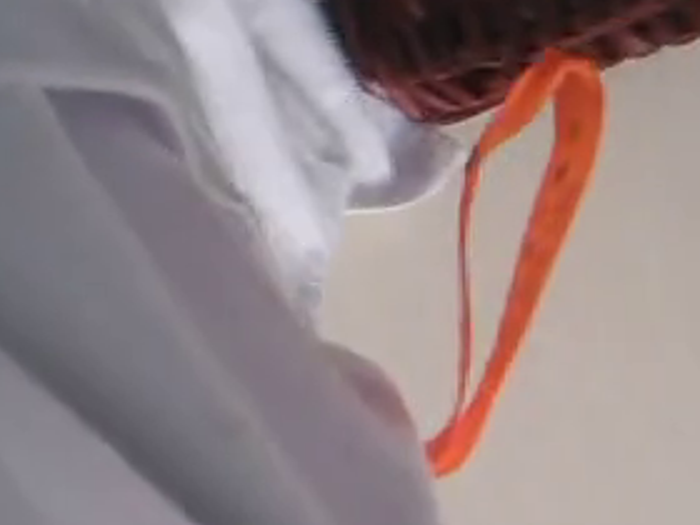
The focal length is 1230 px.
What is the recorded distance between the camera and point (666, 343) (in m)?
0.429

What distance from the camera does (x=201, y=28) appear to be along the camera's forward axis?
34.5 cm

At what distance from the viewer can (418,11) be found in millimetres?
354

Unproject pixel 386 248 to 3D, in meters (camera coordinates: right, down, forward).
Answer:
(0.011, -0.004, 0.377)

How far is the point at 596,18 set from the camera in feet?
0.986

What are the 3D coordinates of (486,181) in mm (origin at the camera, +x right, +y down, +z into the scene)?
(45, -27, 403)

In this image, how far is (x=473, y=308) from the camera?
1.284 feet

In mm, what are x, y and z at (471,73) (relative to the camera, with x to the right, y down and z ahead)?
(35, -55, 358)

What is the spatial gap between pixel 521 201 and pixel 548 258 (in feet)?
0.070

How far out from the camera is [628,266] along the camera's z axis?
0.425m

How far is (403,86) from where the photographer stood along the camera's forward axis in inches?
14.51

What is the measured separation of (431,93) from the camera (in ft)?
1.208

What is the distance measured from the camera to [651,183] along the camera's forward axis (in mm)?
435
